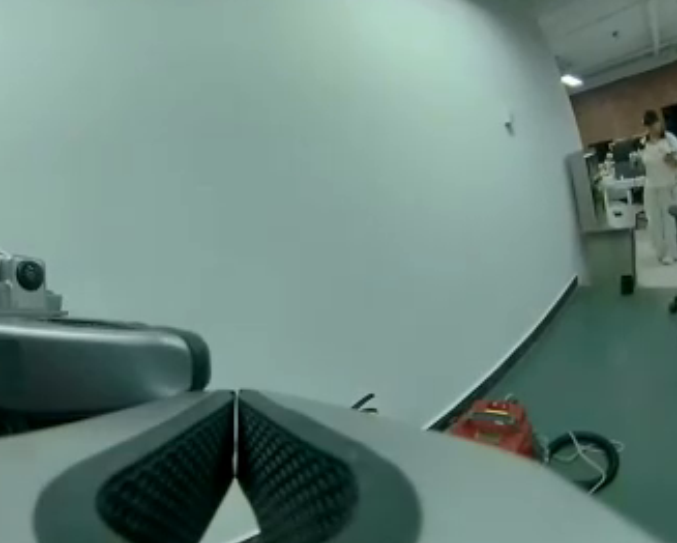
Depth estimate for the spot at pixel (355, 357), please. 106 centimeters
depth from camera for the spot at pixel (398, 150) 118 centimeters
What's the distance to the spot at pixel (437, 102) from the camera position? 135 centimeters
Give an estimate of the distance between the spot at pixel (398, 150) and the spot at pixel (437, 102). 42 centimeters
Find the depth of the spot at pixel (396, 139). 117 centimeters
